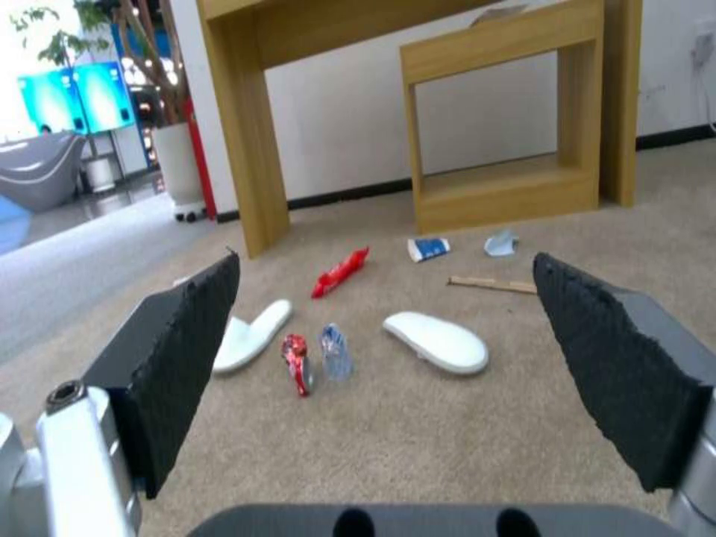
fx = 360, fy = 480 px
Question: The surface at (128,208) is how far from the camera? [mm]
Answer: About 3813 millimetres

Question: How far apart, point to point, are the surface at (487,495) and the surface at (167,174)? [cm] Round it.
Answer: About 254 centimetres

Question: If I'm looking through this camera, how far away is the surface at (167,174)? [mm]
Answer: About 2419 millimetres

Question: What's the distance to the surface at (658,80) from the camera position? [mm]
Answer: About 1579 millimetres

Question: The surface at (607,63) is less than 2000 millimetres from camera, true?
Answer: Yes

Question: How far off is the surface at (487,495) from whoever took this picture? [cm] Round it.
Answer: About 46 centimetres

